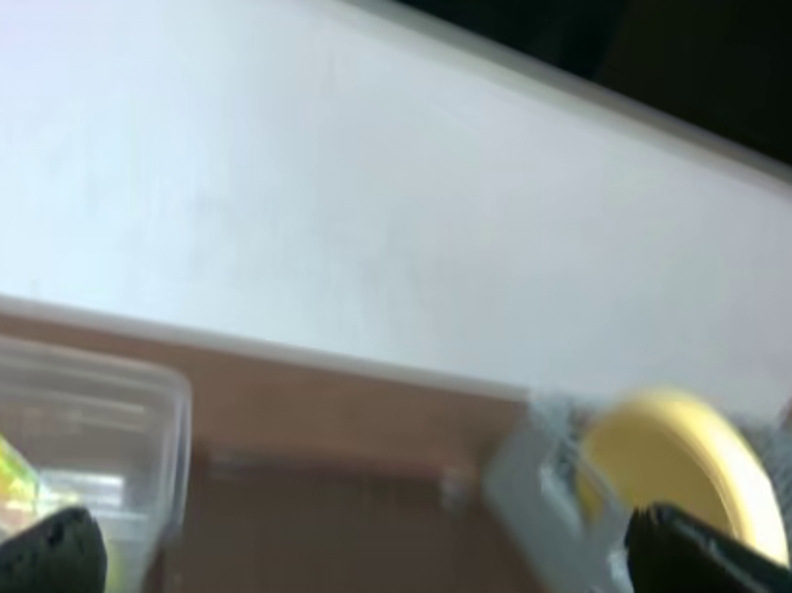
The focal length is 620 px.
Prompt: Along the gripper's forward direction, how far do the fingertips have left to the yellow plate @ column 670, row 454? Reply in plain English.
Response: Depth-wise, along the approach, the yellow plate @ column 670, row 454 lies in front of the fingers by 296 mm.

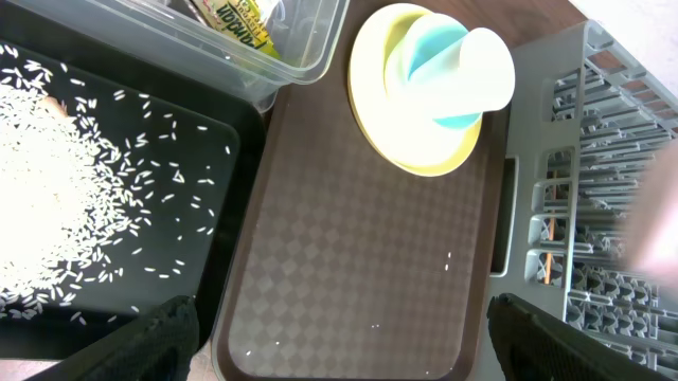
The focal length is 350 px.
Prompt: Along the gripper's forward direction, how far do the fingertips have left to the brown tray @ column 346, row 306? Reply in plain English.
Response: Depth-wise, along the approach, the brown tray @ column 346, row 306 lies in front of the fingers by 177 mm.

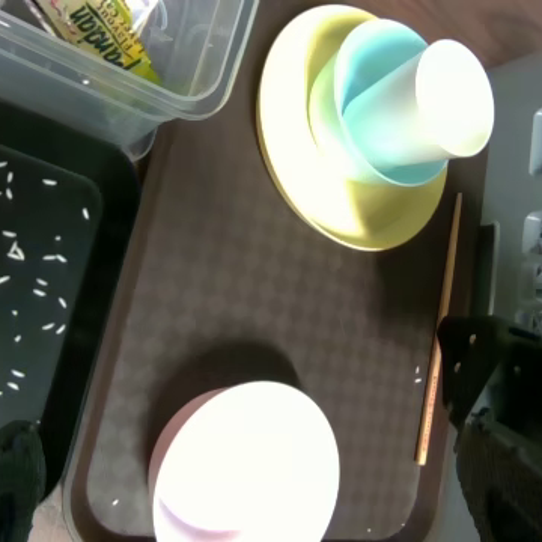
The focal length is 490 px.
Prompt: Along the gripper's forward direction, how far do the fingertips have left to the small white cup @ column 419, row 119? Reply in plain English.
Response: Depth-wise, along the approach, the small white cup @ column 419, row 119 lies in front of the fingers by 239 mm.

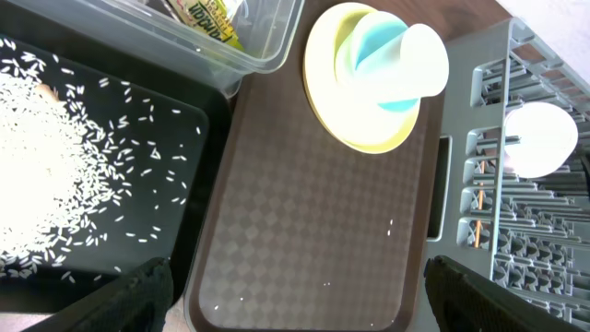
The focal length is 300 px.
Prompt: Along the gripper's forward direction, how far do the fingertips have left to the brown tray @ column 301, row 266? Reply in plain English.
Response: Depth-wise, along the approach, the brown tray @ column 301, row 266 lies in front of the fingers by 176 mm.

